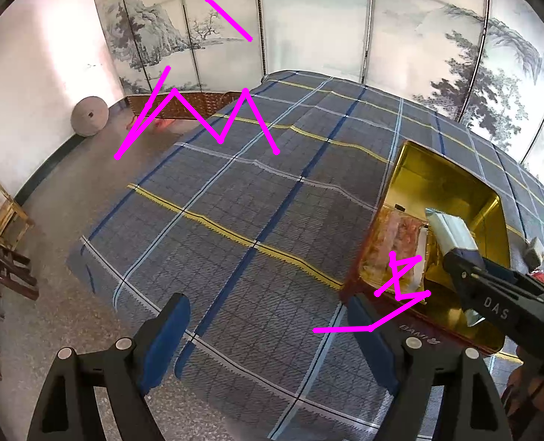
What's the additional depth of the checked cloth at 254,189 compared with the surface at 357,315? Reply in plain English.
Something like 0.188 metres.
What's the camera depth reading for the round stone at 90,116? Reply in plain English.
1.732 metres.
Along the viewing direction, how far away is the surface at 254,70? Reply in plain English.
Estimated at 1.055 metres.
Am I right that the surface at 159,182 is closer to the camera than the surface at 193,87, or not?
yes
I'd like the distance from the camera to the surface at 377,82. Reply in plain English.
The surface at 377,82 sits about 0.856 metres away.
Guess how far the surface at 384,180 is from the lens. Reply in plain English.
0.286 metres.
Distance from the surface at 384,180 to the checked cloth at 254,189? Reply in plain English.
Just about 0.177 metres.
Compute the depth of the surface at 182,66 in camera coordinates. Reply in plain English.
It's roughly 1.170 metres from the lens.
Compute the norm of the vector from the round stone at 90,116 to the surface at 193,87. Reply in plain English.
It comes to 1.516 metres.
